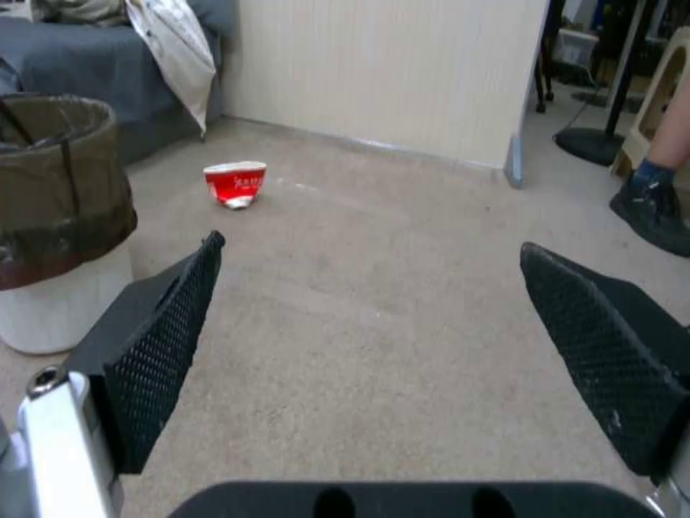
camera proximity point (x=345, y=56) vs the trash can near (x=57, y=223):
trash can near (x=57, y=223)
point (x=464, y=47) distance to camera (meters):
1.202
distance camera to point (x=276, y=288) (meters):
0.697
